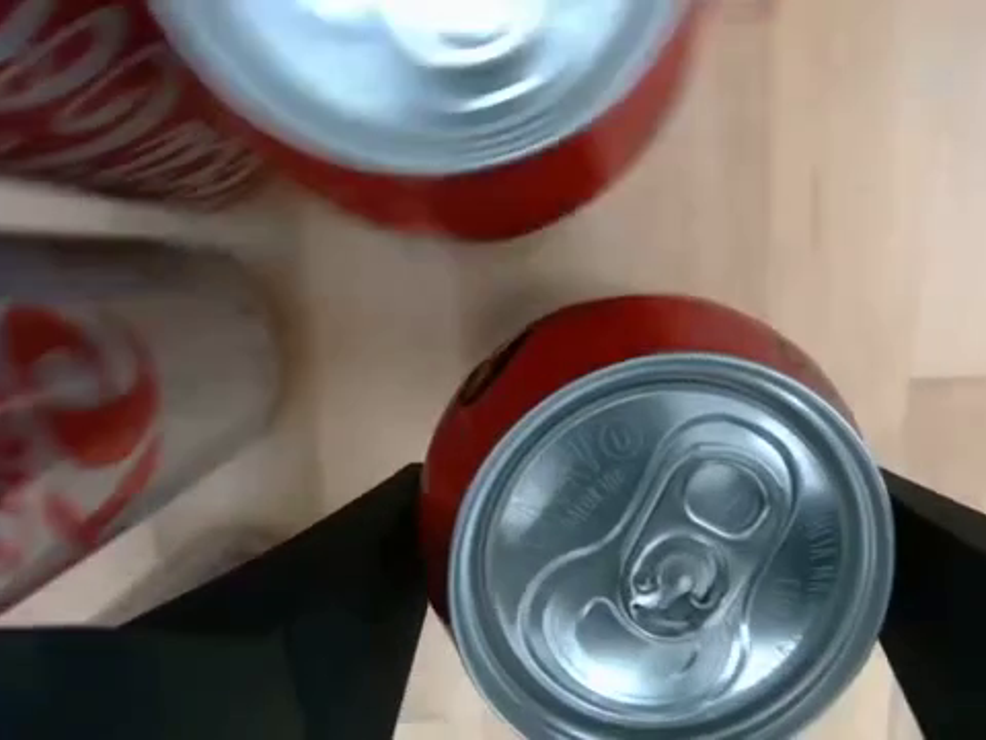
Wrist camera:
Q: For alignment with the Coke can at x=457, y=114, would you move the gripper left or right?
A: Left.
